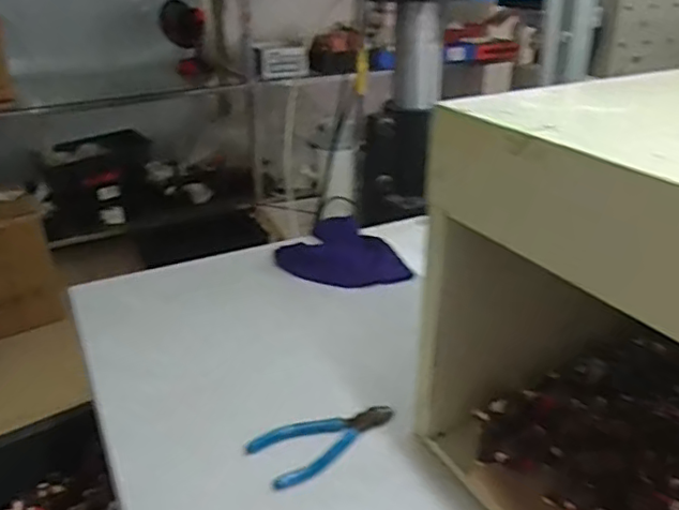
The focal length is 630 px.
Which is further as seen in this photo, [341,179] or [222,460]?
[341,179]

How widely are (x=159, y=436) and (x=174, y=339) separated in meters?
0.149

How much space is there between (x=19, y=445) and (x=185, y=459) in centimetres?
31.1

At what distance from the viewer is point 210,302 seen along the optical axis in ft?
2.351

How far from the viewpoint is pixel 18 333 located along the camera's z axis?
1721mm

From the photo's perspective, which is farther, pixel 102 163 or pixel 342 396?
pixel 102 163

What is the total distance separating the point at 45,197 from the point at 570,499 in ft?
7.085

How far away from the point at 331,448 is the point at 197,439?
0.113m

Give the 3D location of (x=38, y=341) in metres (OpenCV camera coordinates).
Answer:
(-0.839, 0.240, 1.754)

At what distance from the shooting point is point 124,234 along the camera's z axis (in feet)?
7.604

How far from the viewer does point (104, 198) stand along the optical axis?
2.226 m

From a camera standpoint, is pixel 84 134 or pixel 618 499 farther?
pixel 84 134

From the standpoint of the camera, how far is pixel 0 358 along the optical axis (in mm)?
1722

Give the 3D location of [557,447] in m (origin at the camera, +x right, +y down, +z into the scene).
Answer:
(0.163, 0.144, 0.473)

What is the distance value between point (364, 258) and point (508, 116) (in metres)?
0.415

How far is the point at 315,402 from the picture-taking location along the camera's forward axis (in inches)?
22.63

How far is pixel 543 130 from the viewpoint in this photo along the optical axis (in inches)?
13.80

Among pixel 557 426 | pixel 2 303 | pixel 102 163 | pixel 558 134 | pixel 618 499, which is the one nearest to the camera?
pixel 558 134

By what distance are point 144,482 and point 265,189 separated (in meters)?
2.053

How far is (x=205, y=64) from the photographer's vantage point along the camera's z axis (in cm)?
253.4

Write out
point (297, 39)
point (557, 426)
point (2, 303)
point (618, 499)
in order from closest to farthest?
point (618, 499)
point (557, 426)
point (2, 303)
point (297, 39)

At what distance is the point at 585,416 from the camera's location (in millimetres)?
483

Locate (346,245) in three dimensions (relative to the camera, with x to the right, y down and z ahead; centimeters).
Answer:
(0.9, -1.1, 79.5)
